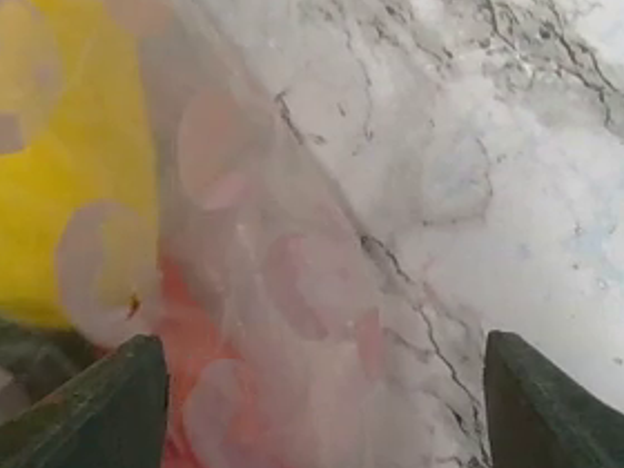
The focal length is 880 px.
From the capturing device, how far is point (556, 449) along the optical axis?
9.3 cm

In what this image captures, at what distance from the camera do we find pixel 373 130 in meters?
0.256

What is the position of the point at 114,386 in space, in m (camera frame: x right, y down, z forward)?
(-0.027, 0.021, 0.120)

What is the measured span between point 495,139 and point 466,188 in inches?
0.63

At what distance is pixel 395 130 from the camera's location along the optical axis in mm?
254

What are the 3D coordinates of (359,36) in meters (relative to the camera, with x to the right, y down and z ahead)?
(0.014, -0.058, 0.257)

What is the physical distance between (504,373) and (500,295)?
4.73 inches

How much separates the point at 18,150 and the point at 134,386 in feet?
0.197

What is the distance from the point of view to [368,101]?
0.256 metres

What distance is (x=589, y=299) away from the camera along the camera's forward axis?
0.237m

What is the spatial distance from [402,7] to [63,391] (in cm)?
17.1

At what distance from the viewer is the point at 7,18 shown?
0.164 meters

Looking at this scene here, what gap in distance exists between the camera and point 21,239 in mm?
164

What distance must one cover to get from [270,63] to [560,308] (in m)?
0.111

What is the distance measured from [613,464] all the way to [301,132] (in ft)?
0.609

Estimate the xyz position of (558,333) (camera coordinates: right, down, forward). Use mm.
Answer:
(68, 27, 239)

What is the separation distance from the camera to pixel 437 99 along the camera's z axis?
25.0 centimetres

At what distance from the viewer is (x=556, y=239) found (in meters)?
0.240
